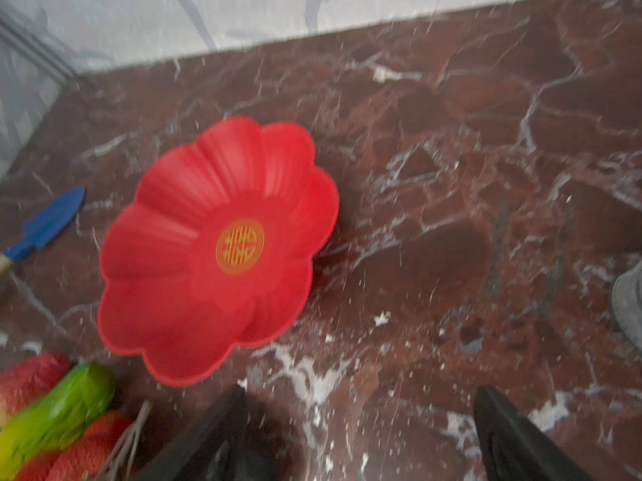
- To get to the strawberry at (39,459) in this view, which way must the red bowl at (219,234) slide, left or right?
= left
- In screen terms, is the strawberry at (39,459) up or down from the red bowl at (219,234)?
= down
